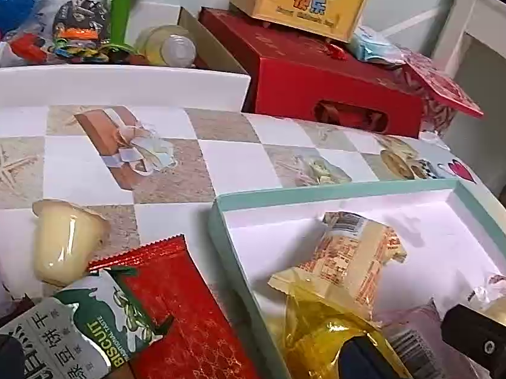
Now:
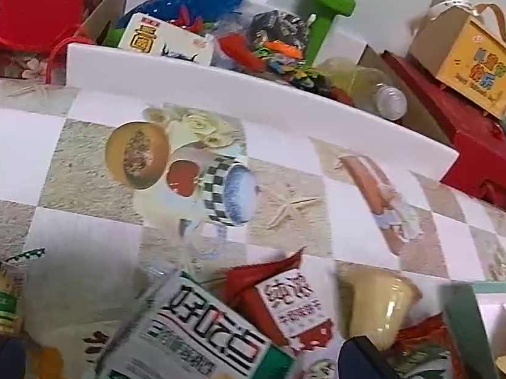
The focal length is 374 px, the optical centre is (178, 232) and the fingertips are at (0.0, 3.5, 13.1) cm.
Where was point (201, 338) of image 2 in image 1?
out of view
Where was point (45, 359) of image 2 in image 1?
out of view
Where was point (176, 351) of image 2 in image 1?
out of view
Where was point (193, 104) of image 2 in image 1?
out of view
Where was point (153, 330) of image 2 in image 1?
out of view
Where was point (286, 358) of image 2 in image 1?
out of view
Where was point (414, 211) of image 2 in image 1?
[168, 143]
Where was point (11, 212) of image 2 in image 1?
out of view
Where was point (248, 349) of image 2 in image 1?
out of view
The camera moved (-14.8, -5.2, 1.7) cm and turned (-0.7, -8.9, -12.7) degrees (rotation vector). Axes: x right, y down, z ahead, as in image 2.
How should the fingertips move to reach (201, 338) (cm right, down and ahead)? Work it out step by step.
Same point in image 1: out of view, so can't triangulate
Depth by eye ≈ 13.1 cm
Right of the camera = (x − centre x) × depth / focal length = (201 − 178) × 13.1 / 374 = 0.8 cm
Down from the camera = (y − centre y) × depth / focal length = (338 − 232) × 13.1 / 374 = 3.7 cm
Offset = (right, down, depth) − fingertips = (0.8, 3.7, 13.1) − (0.0, 3.5, 13.1) = (0.8, 0.2, 0.0) cm
Is that point where the fingertips would close? yes
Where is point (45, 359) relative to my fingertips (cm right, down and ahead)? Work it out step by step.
Same point in image 1: out of view, so can't triangulate
Depth by eye ≈ 13.4 cm
Right of the camera ≈ -5.2 cm
Down from the camera ≈ 5.0 cm
Offset = (right, down, depth) − fingertips = (-5.2, 5.0, 13.4) − (0.0, 3.5, 13.1) = (-5.2, 1.5, 0.3) cm
Is that point where the fingertips would close? no
